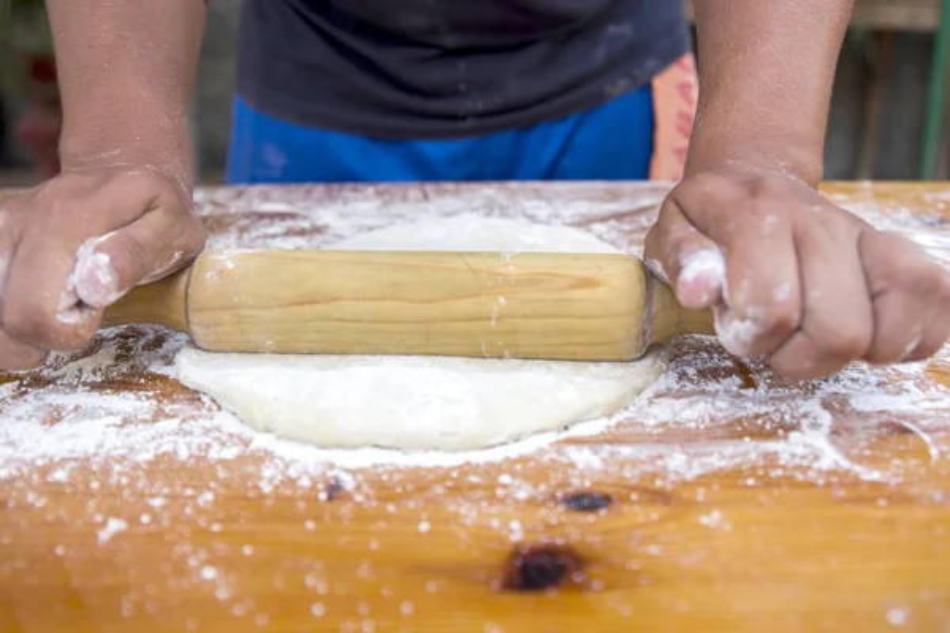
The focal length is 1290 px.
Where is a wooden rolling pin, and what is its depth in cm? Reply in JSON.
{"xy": [417, 303], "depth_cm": 59.0}
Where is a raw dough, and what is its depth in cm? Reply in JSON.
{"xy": [414, 379], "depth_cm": 57.6}
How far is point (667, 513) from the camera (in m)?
0.505
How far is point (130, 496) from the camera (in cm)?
51.9
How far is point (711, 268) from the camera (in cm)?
53.5
